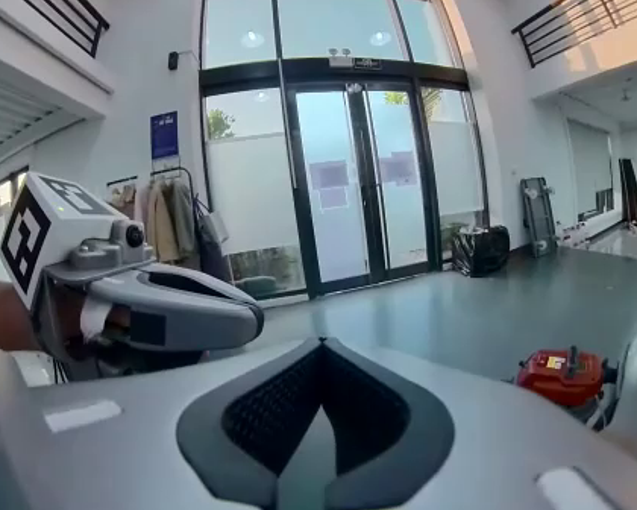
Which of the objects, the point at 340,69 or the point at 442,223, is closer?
the point at 340,69

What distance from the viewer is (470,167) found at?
2.715 meters

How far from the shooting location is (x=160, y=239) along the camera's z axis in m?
1.581

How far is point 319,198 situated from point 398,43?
2420mm

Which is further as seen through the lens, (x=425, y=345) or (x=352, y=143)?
(x=352, y=143)

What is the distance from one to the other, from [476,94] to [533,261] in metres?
2.438

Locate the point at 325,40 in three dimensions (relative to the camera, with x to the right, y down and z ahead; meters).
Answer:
(0.072, -2.586, 2.100)

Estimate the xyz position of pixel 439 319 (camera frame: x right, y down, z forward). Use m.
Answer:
(1.013, 0.566, 1.815)

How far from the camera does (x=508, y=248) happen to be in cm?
241.4

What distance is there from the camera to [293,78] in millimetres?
2128

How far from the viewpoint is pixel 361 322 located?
2.021 metres

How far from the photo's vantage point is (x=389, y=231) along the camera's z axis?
2.715 meters

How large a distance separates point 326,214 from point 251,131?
1264 mm

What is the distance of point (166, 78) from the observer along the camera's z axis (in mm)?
1690

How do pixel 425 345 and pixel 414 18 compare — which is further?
pixel 414 18

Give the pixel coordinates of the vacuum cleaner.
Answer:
(561,375)

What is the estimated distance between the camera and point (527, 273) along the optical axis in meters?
2.168

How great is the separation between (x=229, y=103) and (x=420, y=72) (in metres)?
2.442
